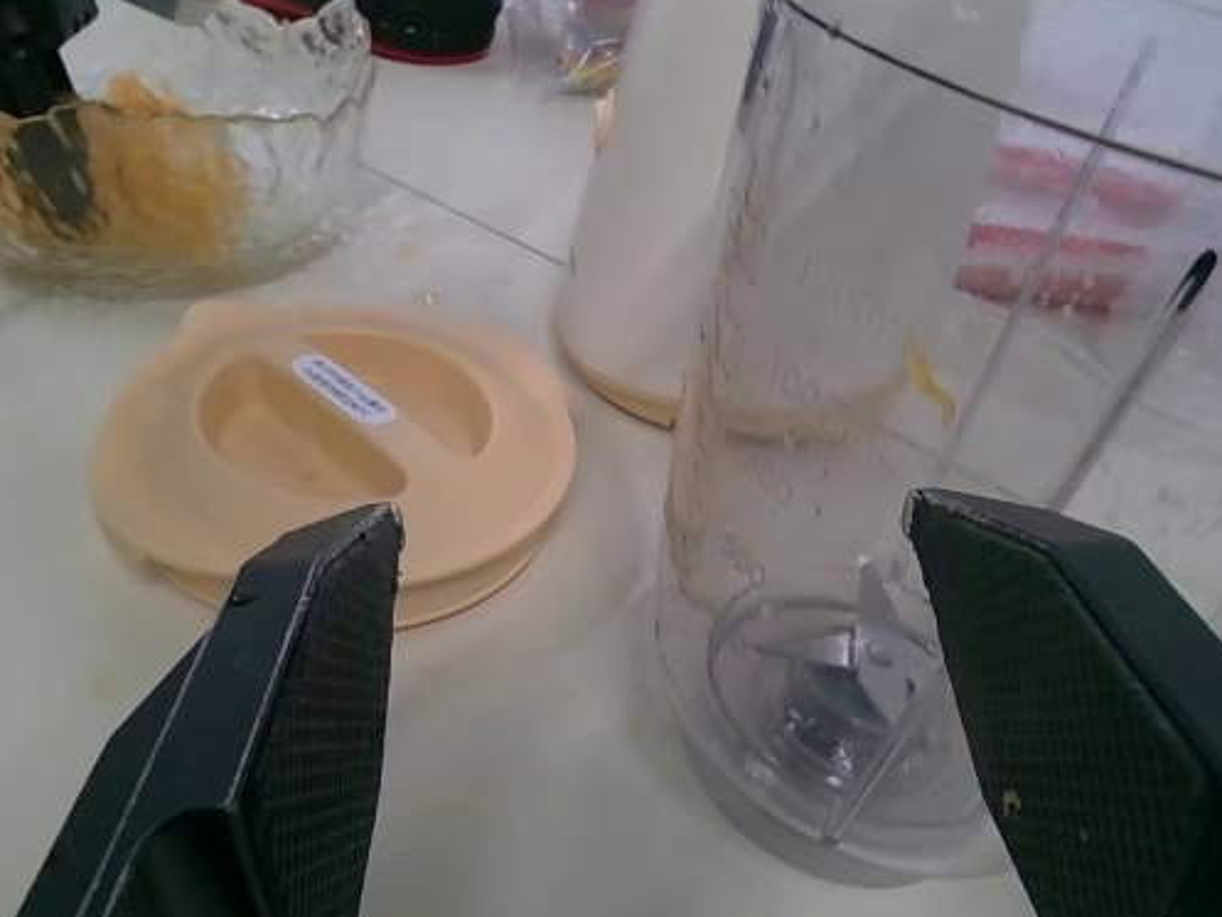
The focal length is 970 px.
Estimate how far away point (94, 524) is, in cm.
25.5
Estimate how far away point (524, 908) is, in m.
0.19
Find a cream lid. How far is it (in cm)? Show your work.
Pixel: (451, 485)
Opposite edges: (103, 425), (563, 493)
Apparent size = √((563 - 103)² + (493 - 425)²) = 465 px
Actual size ≈ 12.6 cm
Depth = focal length · actual size / apparent size = 970 · 12.6 / 465 = 26.3 cm
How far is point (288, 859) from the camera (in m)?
0.06
